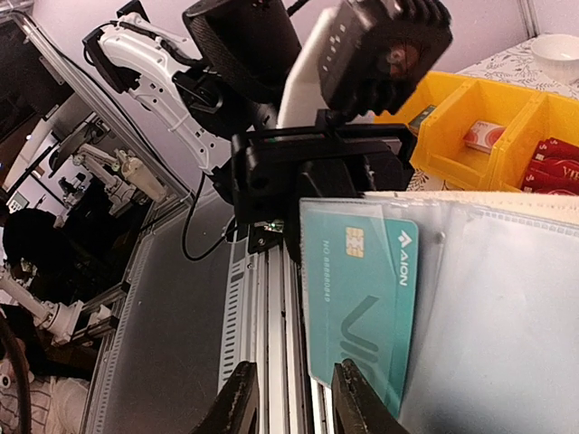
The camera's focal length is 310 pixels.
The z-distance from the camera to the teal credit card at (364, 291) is 4.4 in.
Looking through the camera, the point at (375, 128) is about 6.1 in away.
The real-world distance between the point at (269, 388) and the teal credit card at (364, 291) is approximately 12.1 in.
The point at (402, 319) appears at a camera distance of 3.8 in.
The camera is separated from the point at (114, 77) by 13.7 in.
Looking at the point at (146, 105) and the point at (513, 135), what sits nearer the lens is the point at (513, 135).
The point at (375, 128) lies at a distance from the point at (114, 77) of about 14.8 in.
